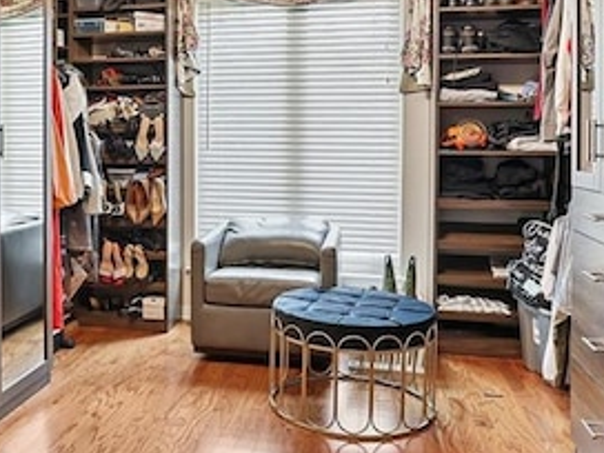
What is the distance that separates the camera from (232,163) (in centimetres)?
453

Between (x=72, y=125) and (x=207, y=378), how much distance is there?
147 centimetres

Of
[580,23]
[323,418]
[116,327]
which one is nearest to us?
[580,23]

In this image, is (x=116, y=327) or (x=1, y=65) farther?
(x=116, y=327)

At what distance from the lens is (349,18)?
4322mm

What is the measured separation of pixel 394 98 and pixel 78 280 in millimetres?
2105

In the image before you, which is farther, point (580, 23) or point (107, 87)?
point (107, 87)

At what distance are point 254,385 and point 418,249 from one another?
1476 mm

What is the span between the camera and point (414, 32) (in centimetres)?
406

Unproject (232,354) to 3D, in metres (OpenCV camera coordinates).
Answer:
(-0.37, 0.64, 3.75)

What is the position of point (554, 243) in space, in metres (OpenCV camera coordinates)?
(1.09, 0.06, 3.47)

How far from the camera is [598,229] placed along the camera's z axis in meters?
2.43

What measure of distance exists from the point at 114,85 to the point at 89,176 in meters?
0.75

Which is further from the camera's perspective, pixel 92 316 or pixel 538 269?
pixel 92 316

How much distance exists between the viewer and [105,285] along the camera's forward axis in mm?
4294

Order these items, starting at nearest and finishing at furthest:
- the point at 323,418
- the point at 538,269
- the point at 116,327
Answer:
the point at 323,418 → the point at 538,269 → the point at 116,327

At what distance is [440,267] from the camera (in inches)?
169

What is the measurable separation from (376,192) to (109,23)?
1.90m

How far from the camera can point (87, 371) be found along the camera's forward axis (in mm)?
3497

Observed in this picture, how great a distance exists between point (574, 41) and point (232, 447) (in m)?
1.88

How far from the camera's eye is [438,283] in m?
4.16

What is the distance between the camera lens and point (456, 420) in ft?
10.3

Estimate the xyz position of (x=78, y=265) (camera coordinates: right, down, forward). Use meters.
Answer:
(-1.25, 0.22, 3.94)
